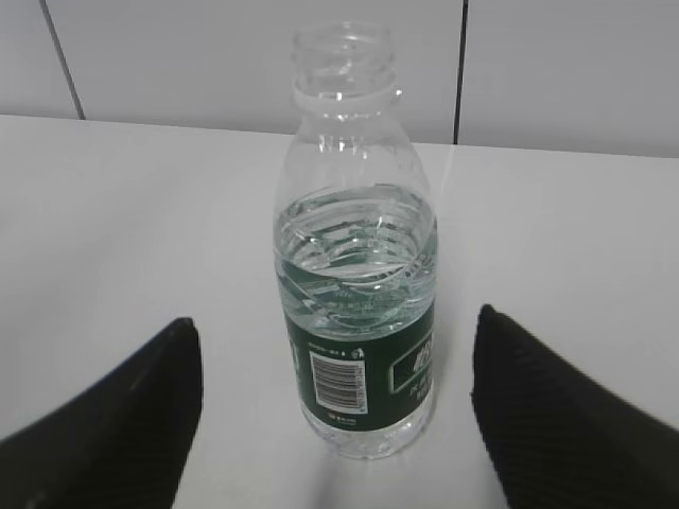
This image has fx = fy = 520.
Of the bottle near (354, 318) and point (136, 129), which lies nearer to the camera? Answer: the bottle near (354, 318)
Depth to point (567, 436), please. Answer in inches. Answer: 3.0 in
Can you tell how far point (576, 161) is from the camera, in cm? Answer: 42.4 cm
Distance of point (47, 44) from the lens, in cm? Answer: 53.9 cm
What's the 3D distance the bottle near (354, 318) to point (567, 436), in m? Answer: 0.105 m
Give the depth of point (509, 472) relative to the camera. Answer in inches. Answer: 4.0 in
